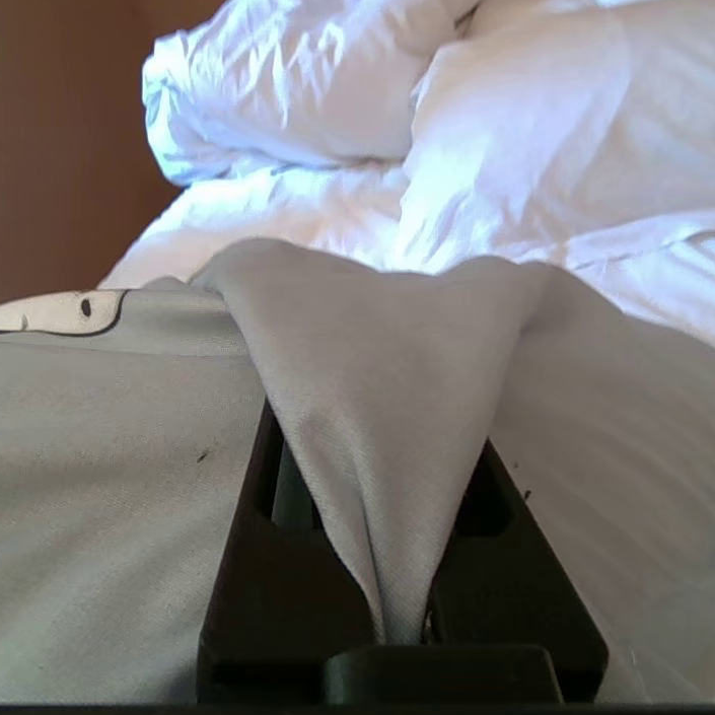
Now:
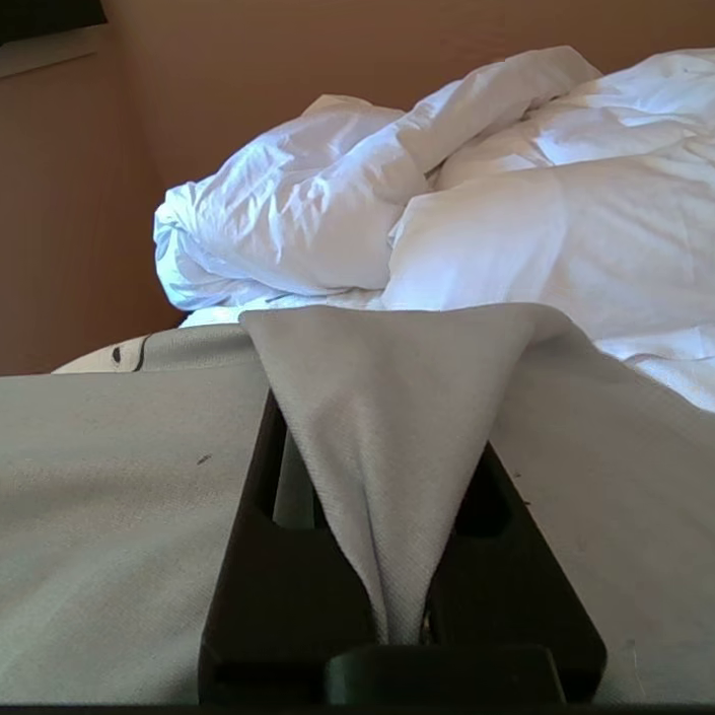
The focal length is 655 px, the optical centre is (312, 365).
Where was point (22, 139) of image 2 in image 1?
out of view
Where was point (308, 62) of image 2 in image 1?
out of view
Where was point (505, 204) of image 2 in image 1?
[555, 50]
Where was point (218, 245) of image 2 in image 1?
[216, 107]
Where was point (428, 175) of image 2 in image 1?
[459, 21]
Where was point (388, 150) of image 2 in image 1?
out of view
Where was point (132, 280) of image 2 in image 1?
[125, 156]
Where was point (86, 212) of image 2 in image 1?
[71, 78]
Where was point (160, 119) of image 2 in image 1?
out of view
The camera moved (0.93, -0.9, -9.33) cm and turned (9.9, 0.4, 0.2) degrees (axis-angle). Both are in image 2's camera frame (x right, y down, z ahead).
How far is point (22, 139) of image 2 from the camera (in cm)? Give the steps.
Same point in image 1: out of view, so can't triangulate
Depth by eye ≈ 200.7 cm
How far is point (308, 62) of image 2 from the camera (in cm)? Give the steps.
Same point in image 1: out of view, so can't triangulate
Depth by eye ≈ 231.8 cm
